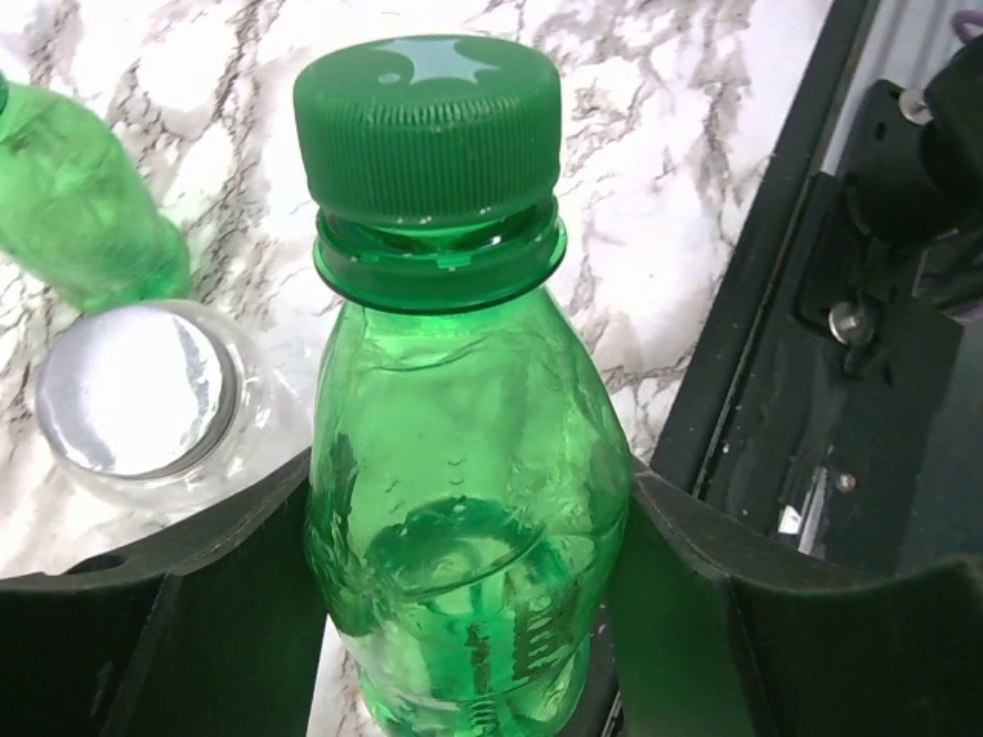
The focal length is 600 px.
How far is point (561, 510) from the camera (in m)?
0.089
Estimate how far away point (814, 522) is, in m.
0.344
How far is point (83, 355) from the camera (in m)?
0.173
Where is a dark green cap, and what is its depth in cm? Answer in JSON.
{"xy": [432, 131], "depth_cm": 5.8}
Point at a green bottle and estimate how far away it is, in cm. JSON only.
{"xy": [472, 461], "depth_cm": 8.1}
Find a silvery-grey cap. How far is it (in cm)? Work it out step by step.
Pixel: (139, 390)
Opposite edges: (128, 306), (144, 476)
Span in pixels = √((144 − 128)² + (476 − 306)²) = 171 px
True span ≈ 5.1 cm
Depth = focal length × true span ÷ span in pixels = 600 × 5.1 ÷ 171 = 17.9 cm
